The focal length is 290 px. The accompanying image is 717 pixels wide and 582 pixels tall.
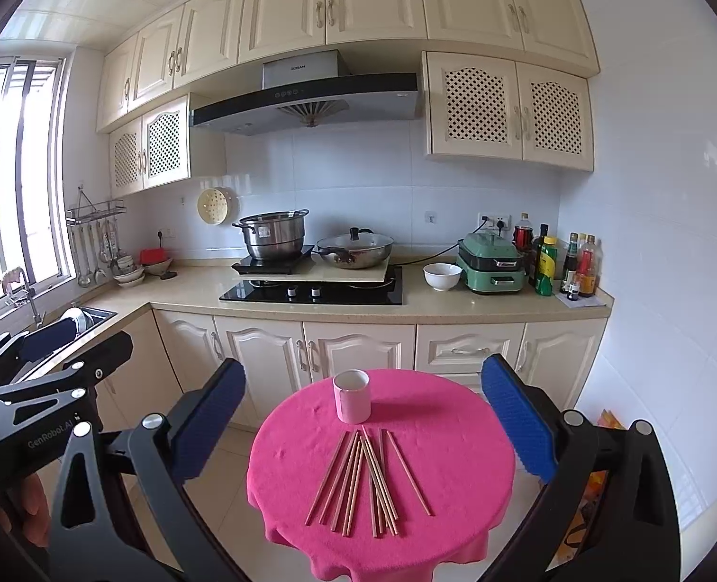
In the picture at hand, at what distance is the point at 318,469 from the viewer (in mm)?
508

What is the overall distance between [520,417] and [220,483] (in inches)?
58.51

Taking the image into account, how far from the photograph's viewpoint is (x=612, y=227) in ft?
2.65

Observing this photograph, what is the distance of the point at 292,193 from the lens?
143.9 cm

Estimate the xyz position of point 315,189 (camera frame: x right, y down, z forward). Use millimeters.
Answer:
(-222, -515, 1415)

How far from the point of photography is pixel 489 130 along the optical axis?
0.92 meters

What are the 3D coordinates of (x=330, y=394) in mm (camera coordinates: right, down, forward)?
(-74, 273, 736)

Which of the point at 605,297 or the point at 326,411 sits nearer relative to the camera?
the point at 326,411

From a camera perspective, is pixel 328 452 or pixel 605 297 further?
pixel 605 297

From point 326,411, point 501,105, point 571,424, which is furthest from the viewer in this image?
point 501,105

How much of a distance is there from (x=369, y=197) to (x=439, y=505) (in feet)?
4.29

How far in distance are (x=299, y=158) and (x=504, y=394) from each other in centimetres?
149.9

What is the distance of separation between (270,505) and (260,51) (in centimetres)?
139.6

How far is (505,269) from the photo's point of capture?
97.7cm

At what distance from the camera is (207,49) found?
2.623 ft

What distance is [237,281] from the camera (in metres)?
1.33

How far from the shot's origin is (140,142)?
3.651 ft

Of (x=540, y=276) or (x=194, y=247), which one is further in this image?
(x=194, y=247)

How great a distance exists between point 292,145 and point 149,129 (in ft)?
2.76

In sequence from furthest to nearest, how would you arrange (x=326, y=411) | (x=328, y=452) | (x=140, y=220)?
1. (x=140, y=220)
2. (x=326, y=411)
3. (x=328, y=452)

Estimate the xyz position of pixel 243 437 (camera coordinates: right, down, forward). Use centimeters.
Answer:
(-62.1, 79.9, 134.6)

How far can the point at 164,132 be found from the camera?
108.2cm
